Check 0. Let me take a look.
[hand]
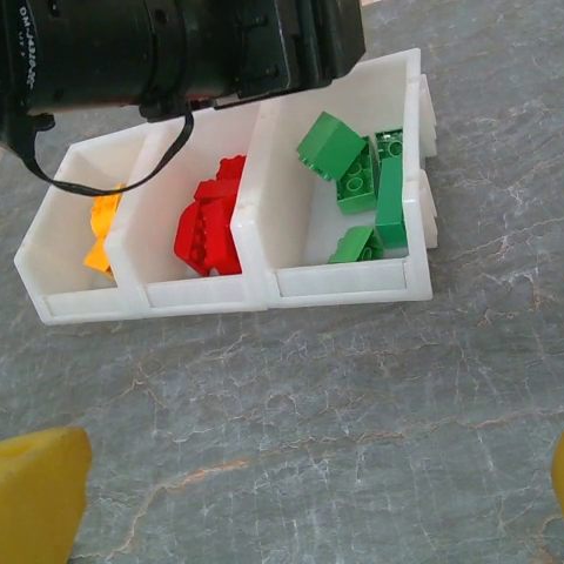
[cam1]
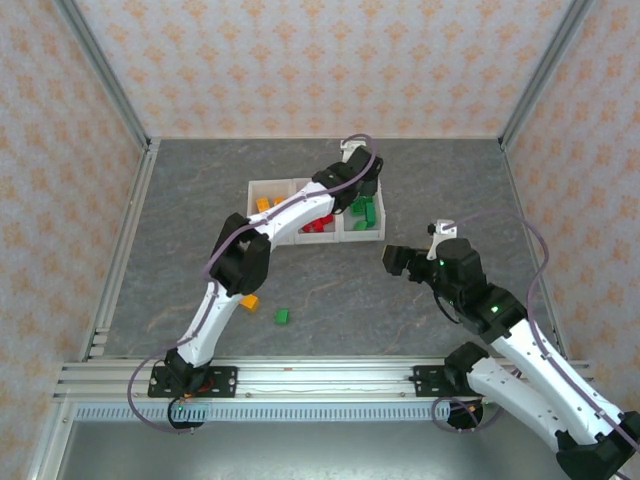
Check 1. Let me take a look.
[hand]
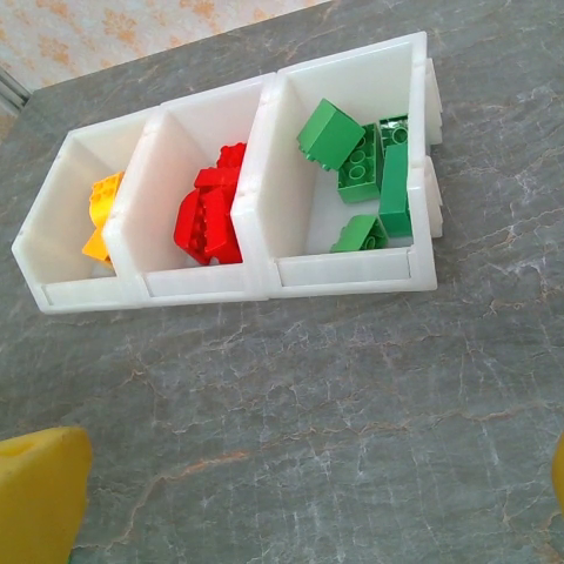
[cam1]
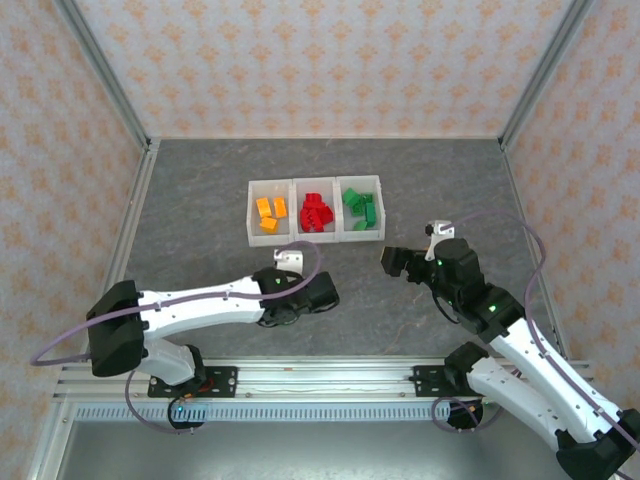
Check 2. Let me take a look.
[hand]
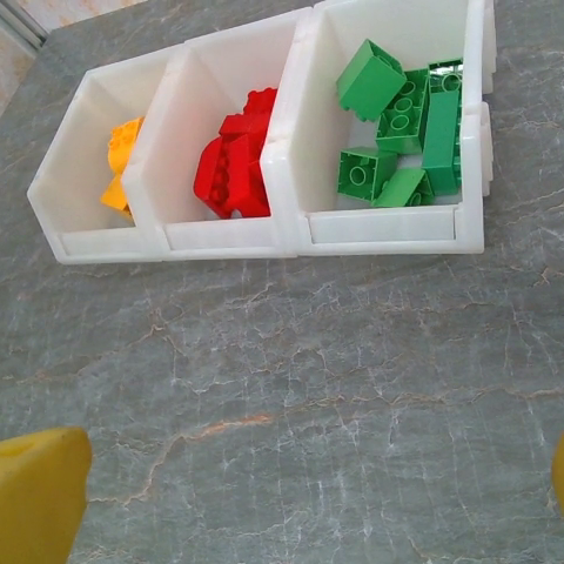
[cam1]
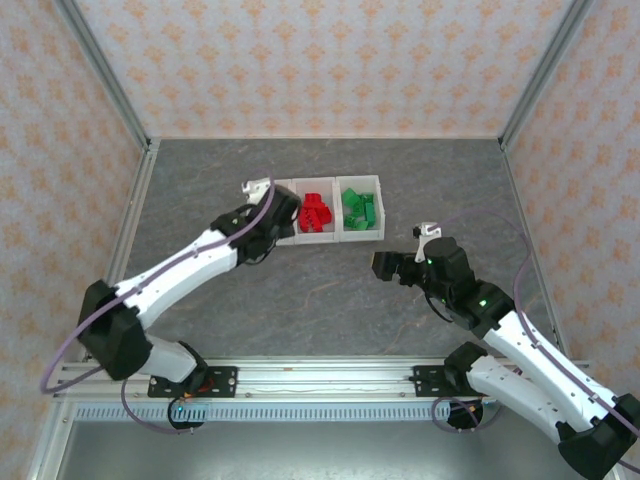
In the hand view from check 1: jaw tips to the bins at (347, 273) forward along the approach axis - 20.4 centimetres
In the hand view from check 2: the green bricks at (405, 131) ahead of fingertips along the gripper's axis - 26.4 centimetres
